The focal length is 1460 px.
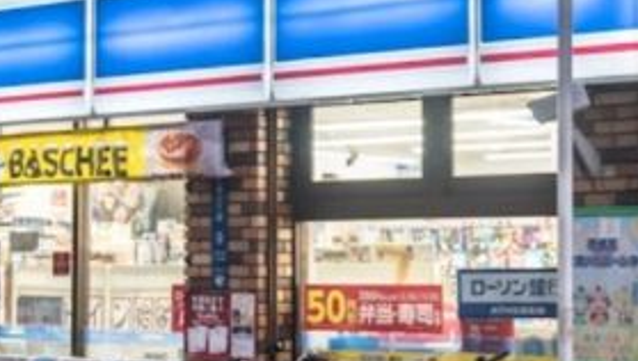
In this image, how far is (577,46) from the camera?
772 centimetres

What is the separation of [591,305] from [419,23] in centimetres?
189

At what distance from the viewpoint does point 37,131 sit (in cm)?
1070

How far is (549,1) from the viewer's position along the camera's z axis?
26.0 feet

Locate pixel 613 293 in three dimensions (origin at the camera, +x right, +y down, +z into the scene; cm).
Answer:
(160, 61, 783)

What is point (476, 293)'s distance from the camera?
28.4 ft

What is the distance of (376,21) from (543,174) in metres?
1.33

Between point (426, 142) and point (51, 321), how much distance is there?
3430 mm

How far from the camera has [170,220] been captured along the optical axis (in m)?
10.3

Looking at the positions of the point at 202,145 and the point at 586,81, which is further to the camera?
the point at 202,145

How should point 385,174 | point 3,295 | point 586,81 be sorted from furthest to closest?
point 3,295, point 385,174, point 586,81

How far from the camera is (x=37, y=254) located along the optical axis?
1092 cm

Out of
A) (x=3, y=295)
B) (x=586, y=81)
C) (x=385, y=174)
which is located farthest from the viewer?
(x=3, y=295)

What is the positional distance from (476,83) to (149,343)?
3.44 meters

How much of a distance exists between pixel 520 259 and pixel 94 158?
315cm

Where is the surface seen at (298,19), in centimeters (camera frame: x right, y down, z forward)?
(-12, -99, 898)

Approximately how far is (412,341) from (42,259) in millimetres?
3264

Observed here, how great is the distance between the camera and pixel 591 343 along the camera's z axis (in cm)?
791

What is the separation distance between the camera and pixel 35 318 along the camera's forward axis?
35.8ft

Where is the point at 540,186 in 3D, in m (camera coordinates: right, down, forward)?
(1.30, 0.03, 8.48)

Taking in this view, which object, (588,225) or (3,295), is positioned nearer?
(588,225)

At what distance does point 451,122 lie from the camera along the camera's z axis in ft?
29.3

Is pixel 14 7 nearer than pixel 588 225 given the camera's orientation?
No
